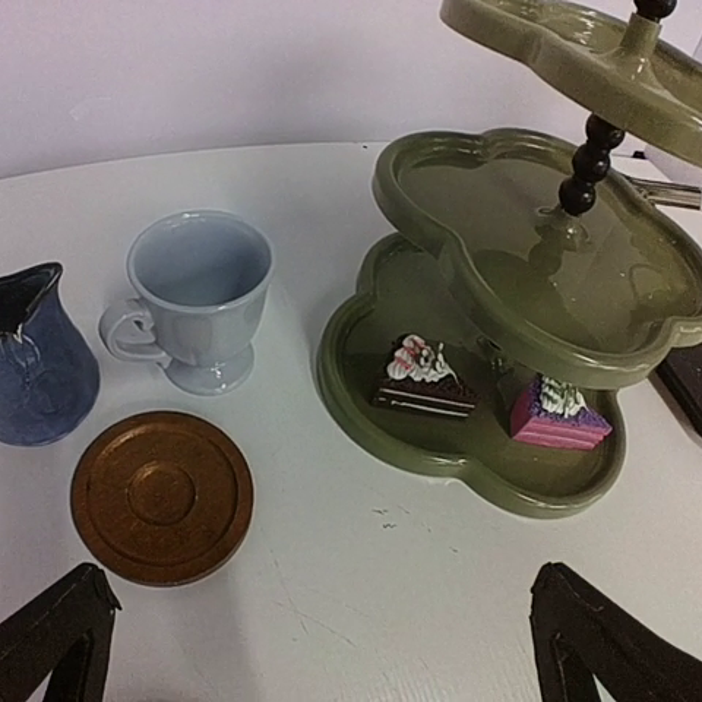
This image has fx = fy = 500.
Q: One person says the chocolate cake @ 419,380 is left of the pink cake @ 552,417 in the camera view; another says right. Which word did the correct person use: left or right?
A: left
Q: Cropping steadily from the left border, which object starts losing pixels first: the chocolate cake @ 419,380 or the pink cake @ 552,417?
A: the chocolate cake
